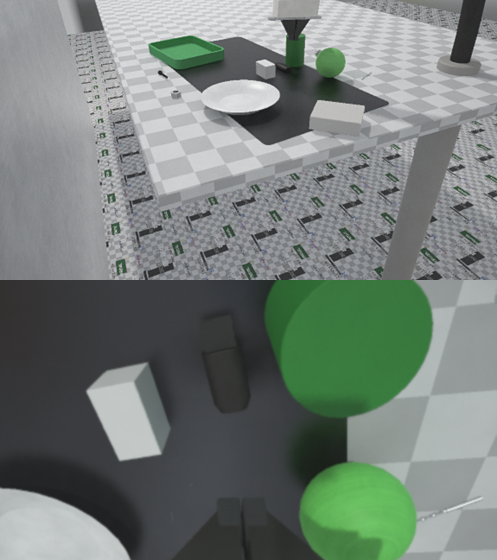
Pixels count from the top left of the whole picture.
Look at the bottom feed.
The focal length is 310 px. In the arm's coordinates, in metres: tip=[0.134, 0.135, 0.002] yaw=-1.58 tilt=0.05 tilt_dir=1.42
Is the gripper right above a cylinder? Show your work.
Cylinder: at (348, 334)
Where the gripper would land: (238, 421)
Gap right in the image ~ 0.031 m
Gap up in the image ~ 0.069 m
Image right, in the arm's axes = (cos(yaw), sin(yaw)) = (cos(-1.58), sin(-1.58)) = (-0.009, -1.000)
Image up, in the arm's axes = (-sin(yaw), cos(yaw)) = (1.000, -0.009)
Move = gap right * image right + gap up * image up = 0.031 * (-0.009, -1.000) + 0.069 * (1.000, -0.009) = (0.069, -0.032) m
Goal = tip + move = (0.134, 0.135) + (0.069, -0.032) = (0.203, 0.103) m
Distance to move = sqrt(0.069**2 + (-0.032)**2) = 0.076 m
Lined up (within 0.02 m)? 0.076 >= 0.02, so no
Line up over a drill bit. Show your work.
Drill bit: at (452, 509)
Where the gripper would land: (238, 421)
Gap right in the image ~ 0.161 m
Gap up in the image ~ -0.068 m
Image right, in the arm's axes = (cos(yaw), sin(yaw)) = (cos(-1.58), sin(-1.58)) = (-0.009, -1.000)
Image up, in the arm's axes = (-sin(yaw), cos(yaw)) = (1.000, -0.009)
Move = gap right * image right + gap up * image up = 0.161 * (-0.009, -1.000) + (-0.068) * (1.000, -0.009) = (-0.069, -0.160) m
Goal = tip + move = (0.134, 0.135) + (-0.069, -0.160) = (0.065, -0.025) m
Distance to move = sqrt((-0.069)**2 + (-0.160)**2) = 0.174 m
Lined up already (within 0.02 m)? 0.174 >= 0.02, so no
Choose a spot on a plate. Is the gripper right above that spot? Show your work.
Plate: at (34, 548)
Where the gripper would land: (238, 421)
Gap right in the image ~ -0.173 m
Gap up in the image ~ -0.126 m
Image right, in the arm's axes = (cos(yaw), sin(yaw)) = (cos(-1.58), sin(-1.58)) = (-0.009, -1.000)
Image up, in the arm's axes = (-sin(yaw), cos(yaw)) = (1.000, -0.009)
Move = gap right * image right + gap up * image up = -0.173 * (-0.009, -1.000) + (-0.126) * (1.000, -0.009) = (-0.124, 0.174) m
Goal = tip + move = (0.134, 0.135) + (-0.124, 0.174) = (0.010, 0.309) m
Distance to move = sqrt((-0.124)**2 + 0.174**2) = 0.214 m
Lined up (within 0.02 m)? 0.214 >= 0.02, so no
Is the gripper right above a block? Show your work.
Block: at (130, 411)
Where the gripper would land: (238, 421)
Gap right in the image ~ -0.057 m
Gap up in the image ~ 0.020 m
Image right, in the arm's axes = (cos(yaw), sin(yaw)) = (cos(-1.58), sin(-1.58)) = (-0.009, -1.000)
Image up, in the arm's axes = (-sin(yaw), cos(yaw)) = (1.000, -0.009)
Move = gap right * image right + gap up * image up = -0.057 * (-0.009, -1.000) + 0.020 * (1.000, -0.009) = (0.021, 0.057) m
Goal = tip + move = (0.134, 0.135) + (0.021, 0.057) = (0.155, 0.192) m
Distance to move = sqrt(0.021**2 + 0.057**2) = 0.061 m
Lined up (within 0.02 m)? 0.061 >= 0.02, so no
